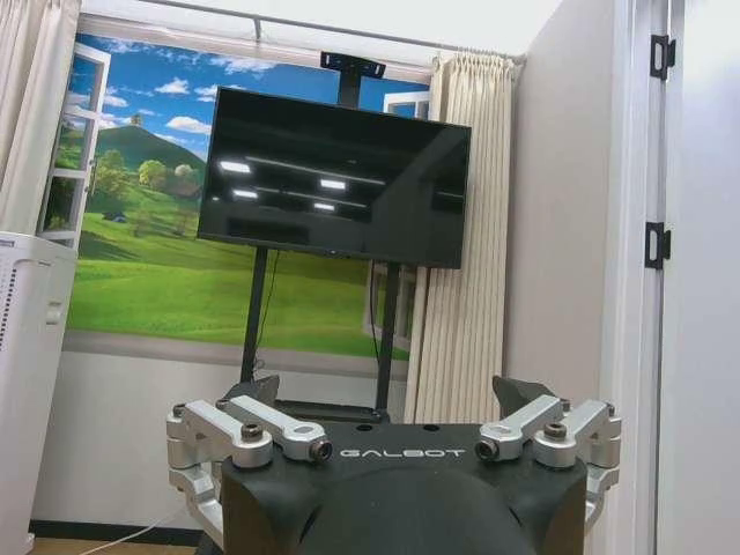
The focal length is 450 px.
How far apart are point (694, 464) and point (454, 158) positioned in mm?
1215

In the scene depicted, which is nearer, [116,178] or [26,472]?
[26,472]

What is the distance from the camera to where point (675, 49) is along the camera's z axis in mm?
1327

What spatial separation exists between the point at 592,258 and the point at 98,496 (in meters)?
1.962

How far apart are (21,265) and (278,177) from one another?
829 mm

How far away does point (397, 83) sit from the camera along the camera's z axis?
2.025 m

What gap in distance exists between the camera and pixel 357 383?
187.5 centimetres

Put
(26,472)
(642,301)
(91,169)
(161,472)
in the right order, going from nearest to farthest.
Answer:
(642,301)
(26,472)
(161,472)
(91,169)

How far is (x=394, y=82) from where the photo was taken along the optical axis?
2.024m

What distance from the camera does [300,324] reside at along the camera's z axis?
1.871 metres

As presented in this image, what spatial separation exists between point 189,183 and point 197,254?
11.94 inches

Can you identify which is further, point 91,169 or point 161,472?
point 91,169

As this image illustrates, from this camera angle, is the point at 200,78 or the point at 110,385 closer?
the point at 110,385

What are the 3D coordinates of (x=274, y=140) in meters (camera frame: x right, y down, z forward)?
(-0.331, -0.514, 1.658)

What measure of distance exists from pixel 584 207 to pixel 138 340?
1698 mm

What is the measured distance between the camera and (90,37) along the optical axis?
1897 mm

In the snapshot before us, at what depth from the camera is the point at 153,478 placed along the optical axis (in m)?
1.760

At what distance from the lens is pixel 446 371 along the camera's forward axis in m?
1.777

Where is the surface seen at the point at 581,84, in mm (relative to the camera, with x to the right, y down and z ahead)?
(720, -655, 1508)

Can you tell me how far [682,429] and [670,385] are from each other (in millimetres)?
107

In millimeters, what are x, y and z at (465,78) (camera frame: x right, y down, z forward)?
(419, -852, 1898)

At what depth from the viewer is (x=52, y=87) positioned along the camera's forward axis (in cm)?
175.6

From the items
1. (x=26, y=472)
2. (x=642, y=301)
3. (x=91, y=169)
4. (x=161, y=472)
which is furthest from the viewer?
(x=91, y=169)
